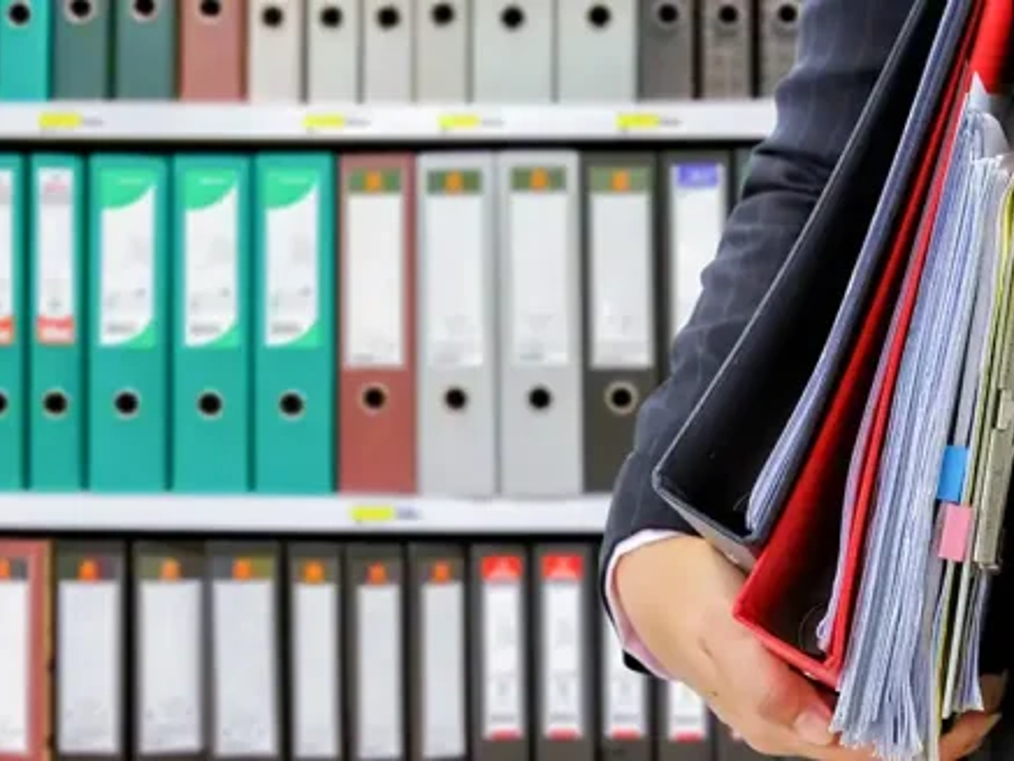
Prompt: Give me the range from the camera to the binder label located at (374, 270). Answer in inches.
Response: 87.0 in

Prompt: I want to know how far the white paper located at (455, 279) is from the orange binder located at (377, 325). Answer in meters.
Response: 0.088 m

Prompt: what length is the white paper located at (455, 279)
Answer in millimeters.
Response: 161 mm

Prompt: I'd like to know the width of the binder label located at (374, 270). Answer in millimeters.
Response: 57 mm

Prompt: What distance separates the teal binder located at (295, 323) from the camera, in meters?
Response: 2.214 m

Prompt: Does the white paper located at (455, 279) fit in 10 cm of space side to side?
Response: Yes

